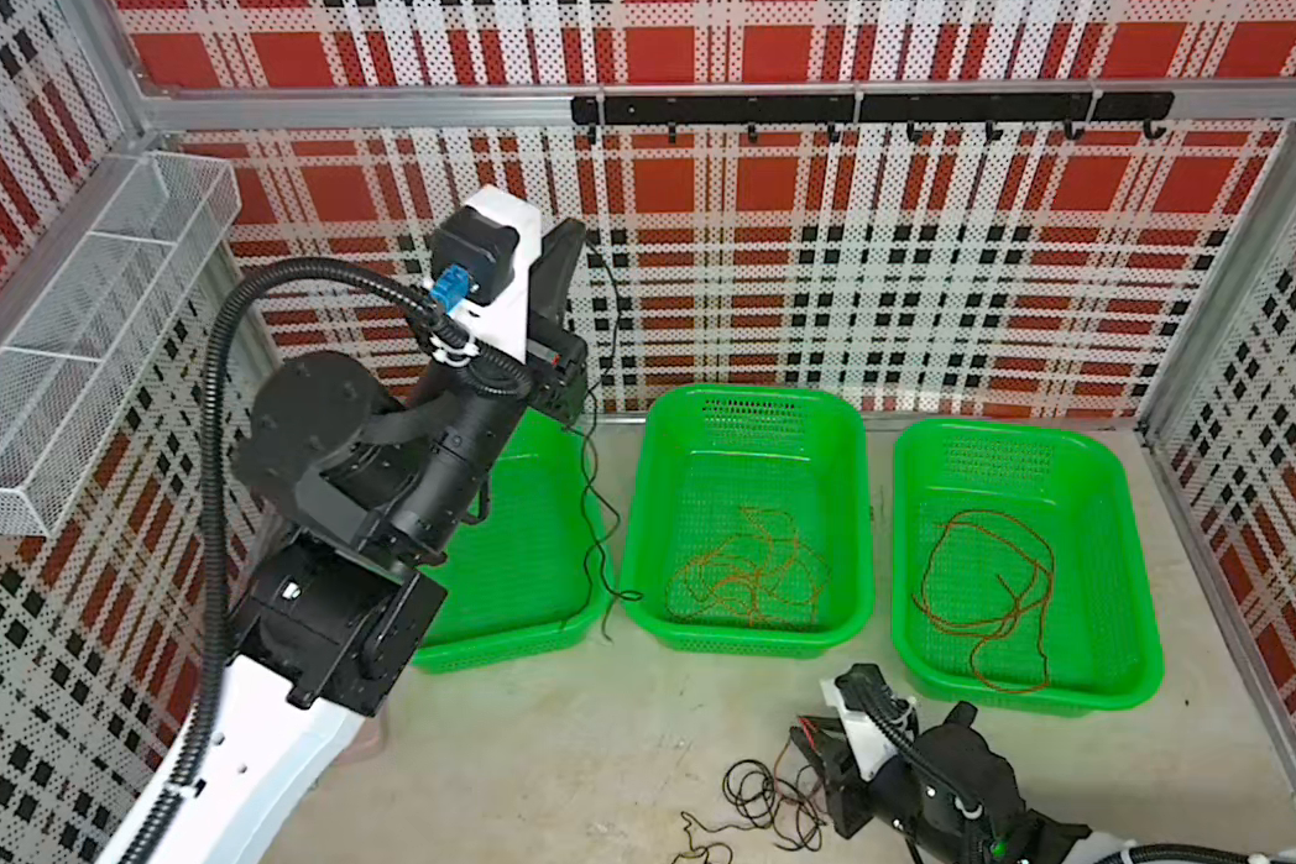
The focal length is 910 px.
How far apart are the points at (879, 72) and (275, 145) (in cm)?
63.4
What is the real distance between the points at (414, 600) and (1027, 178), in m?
0.863
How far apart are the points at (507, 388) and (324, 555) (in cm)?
12.6
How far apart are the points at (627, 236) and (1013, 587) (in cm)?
61.1
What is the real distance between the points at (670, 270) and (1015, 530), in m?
0.530
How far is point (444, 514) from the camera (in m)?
0.466
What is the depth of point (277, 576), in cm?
44.4
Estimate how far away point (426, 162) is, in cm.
97.8
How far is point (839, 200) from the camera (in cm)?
102.9
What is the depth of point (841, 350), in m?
1.214
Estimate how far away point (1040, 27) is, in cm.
87.3
